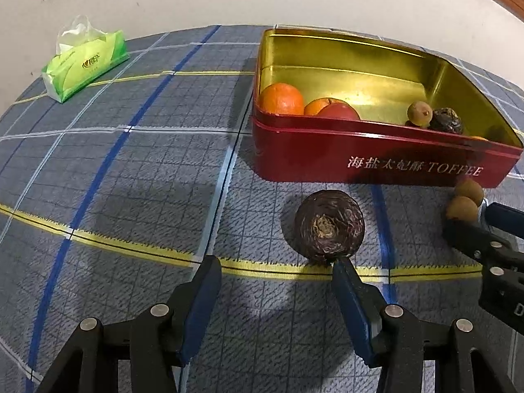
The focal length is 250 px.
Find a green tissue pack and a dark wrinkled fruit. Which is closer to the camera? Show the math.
Green tissue pack: pixel (88, 51), depth: about 24.4 cm
Dark wrinkled fruit: pixel (328, 218), depth: about 12.4 cm
Comparison: 12.4 < 24.4
Answer: dark wrinkled fruit
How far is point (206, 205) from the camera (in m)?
0.16
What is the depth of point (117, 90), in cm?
25.4
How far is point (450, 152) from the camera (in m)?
0.14
